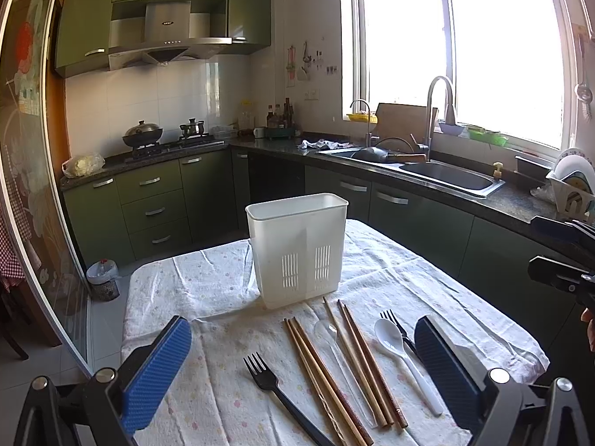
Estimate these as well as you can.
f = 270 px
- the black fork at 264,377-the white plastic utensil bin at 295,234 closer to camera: The black fork.
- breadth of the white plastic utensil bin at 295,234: 13.8 cm.
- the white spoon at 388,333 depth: 35.7 cm.
